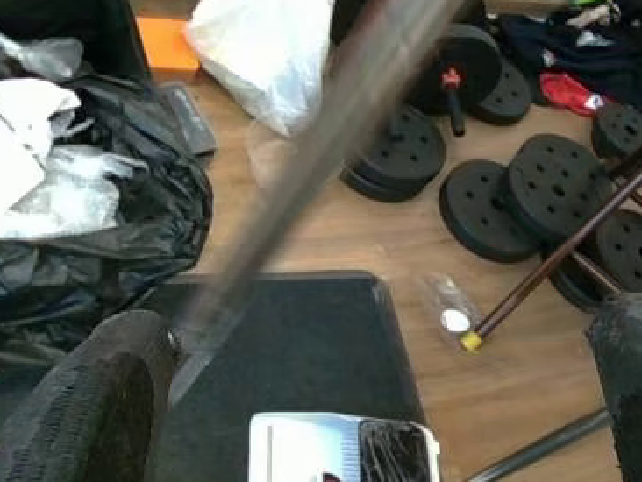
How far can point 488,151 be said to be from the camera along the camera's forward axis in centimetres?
125.8

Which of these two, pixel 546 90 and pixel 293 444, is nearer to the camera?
pixel 293 444

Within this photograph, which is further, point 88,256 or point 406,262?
point 406,262

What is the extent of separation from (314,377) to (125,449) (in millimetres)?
852

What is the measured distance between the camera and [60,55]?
0.837 m

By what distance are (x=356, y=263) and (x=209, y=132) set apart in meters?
0.288

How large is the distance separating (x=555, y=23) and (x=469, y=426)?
932 millimetres

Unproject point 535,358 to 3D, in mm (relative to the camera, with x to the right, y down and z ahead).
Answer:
(315, 172, 1039)

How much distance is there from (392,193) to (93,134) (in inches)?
18.59

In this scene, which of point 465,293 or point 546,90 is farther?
point 546,90

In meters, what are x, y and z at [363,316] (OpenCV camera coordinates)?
(0.059, 0.104, 0.988)

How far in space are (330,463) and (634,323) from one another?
805 millimetres

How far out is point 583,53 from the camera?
1414mm

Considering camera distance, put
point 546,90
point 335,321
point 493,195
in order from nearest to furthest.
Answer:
point 335,321 < point 493,195 < point 546,90

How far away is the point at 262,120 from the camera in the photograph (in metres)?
1.105

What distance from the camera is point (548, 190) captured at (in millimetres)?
1155

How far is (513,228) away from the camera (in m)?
1.121

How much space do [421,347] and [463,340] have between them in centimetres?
6.3

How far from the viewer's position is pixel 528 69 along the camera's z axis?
55.24 inches

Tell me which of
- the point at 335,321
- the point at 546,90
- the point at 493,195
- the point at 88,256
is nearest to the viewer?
the point at 88,256

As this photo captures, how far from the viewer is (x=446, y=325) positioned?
100.6 centimetres

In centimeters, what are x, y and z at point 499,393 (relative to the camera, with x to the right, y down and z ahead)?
(24.7, 21.2, 98.8)

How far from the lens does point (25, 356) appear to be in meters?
0.783
